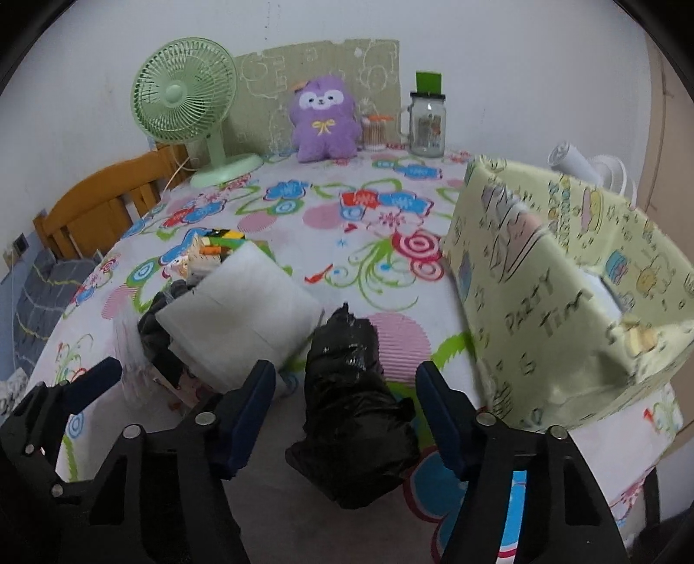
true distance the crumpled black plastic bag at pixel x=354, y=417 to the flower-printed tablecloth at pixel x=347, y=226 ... 220 millimetres
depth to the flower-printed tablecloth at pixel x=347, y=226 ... 278 millimetres
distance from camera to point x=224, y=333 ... 130 millimetres
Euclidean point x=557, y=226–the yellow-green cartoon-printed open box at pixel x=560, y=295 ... 151 millimetres
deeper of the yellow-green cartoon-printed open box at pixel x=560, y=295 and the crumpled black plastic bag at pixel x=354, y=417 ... The crumpled black plastic bag
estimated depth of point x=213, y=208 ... 360 millimetres
